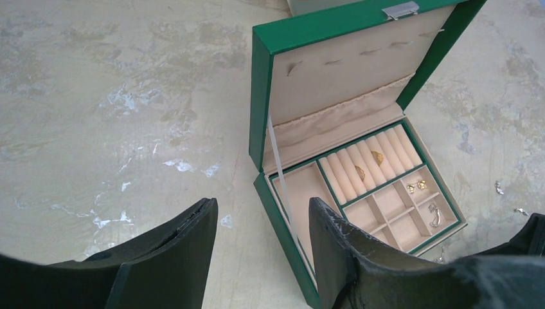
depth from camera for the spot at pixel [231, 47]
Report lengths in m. approx. 0.428 metres
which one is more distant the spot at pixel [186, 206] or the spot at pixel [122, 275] the spot at pixel [186, 206]
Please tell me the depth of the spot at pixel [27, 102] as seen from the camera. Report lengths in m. approx. 0.344 metres
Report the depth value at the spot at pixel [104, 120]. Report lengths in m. approx. 0.357 metres
